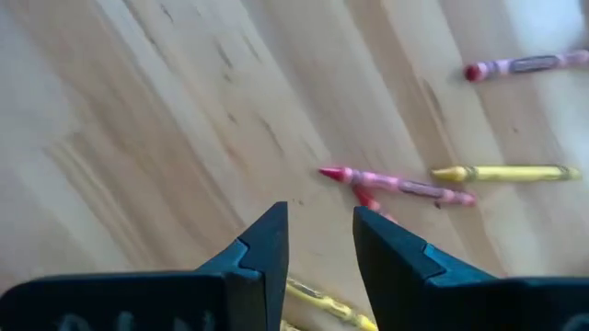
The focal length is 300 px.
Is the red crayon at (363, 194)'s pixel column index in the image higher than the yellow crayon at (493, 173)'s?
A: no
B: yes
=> A: no
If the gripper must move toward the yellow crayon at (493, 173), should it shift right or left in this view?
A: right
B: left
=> A: right
